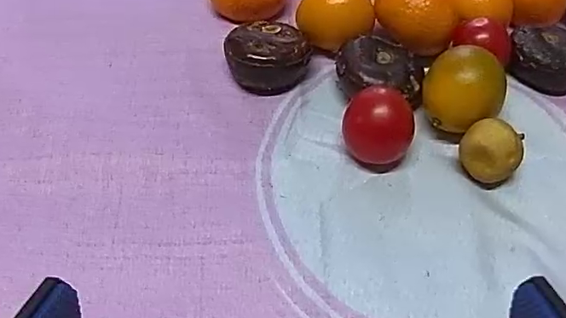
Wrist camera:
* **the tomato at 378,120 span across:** 3.0 centimeters
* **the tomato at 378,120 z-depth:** 20.5 centimeters
